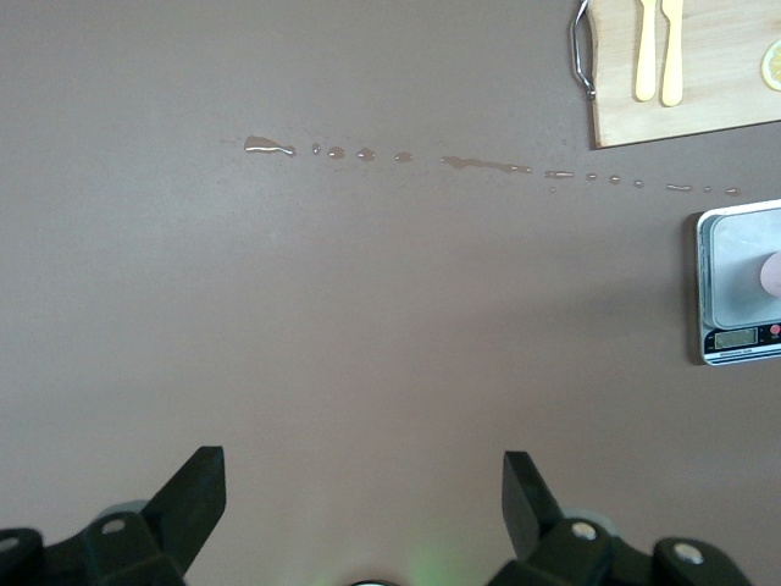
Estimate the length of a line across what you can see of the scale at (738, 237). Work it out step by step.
Real span: about 20.4 cm
Edges: (738, 205), (738, 361)
Apparent span = 361 - 205 = 156 px
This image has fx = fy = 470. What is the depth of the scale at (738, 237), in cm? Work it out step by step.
Depth = focal length * real span / apparent span = 470 * 20.4 / 156 = 61.5 cm
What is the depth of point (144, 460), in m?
0.660
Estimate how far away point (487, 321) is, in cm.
62.5
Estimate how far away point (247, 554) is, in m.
0.688
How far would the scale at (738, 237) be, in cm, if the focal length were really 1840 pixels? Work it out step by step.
Depth = focal length * real span / apparent span = 1840 * 20.4 / 156 = 240.6 cm
